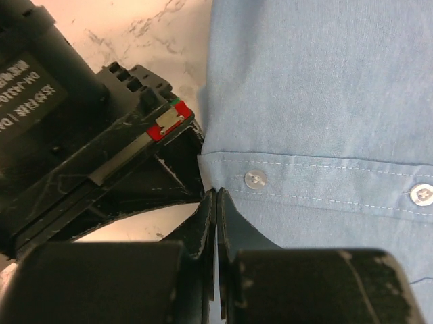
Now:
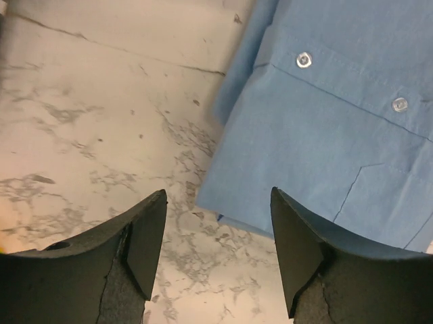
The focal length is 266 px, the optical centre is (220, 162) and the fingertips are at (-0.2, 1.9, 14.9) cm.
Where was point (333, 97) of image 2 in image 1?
[315, 210]
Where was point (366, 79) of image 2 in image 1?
[356, 174]
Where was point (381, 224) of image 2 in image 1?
out of view
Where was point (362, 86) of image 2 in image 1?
[354, 183]
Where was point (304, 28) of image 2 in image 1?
[240, 142]
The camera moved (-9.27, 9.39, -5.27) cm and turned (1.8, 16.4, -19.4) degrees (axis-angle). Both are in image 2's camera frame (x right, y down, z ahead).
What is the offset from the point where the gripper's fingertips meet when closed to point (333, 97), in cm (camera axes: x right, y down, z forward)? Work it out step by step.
Match in image 1: (315, 210)
Lens distortion: small
Corrected for the turn = (315, 210) rotated by (-1.8, -16.4, 19.4) degrees = (215, 231)
Parallax in y = 231 - 97 = 134 px
Pixels from centre = 231 - 162 = 69 px
Depth = (focal length * move down - pixels from centre * move ahead) / parallax = (266 * 9.39 - 69 * (-5.27)) / 134 = (2497.74 - (-363.63)) / 134 = 2861.37 / 134 = 21.4 cm
Right of the camera ~ 9.2 cm
Down from the camera ~ -5.3 cm
From the fingertips = (right, down, depth) - fingertips = (9.2, -5.3, 21.4) - (-0.2, 1.9, 14.9) = (9.4, -7.2, 6.5) cm
Between the fingers? no
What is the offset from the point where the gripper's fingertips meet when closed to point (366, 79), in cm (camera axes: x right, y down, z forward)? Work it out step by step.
Match in image 1: (356, 174)
Lens distortion: small
Corrected for the turn = (356, 174) rotated by (-1.8, -16.4, 19.4) degrees = (260, 209)
Parallax in y = 209 - 79 = 130 px
Pixels from centre = 209 - 162 = 47 px
Depth = (focal length * move down - pixels from centre * move ahead) / parallax = (266 * 9.39 - 47 * (-5.27)) / 130 = (2497.74 - (-247.69)) / 130 = 2745.43 / 130 = 21.1 cm
Right of the camera ~ 11.7 cm
Down from the camera ~ -6.7 cm
From the fingertips = (right, down, depth) - fingertips = (11.7, -6.7, 21.1) - (-0.2, 1.9, 14.9) = (11.9, -8.6, 6.2) cm
Between the fingers? no
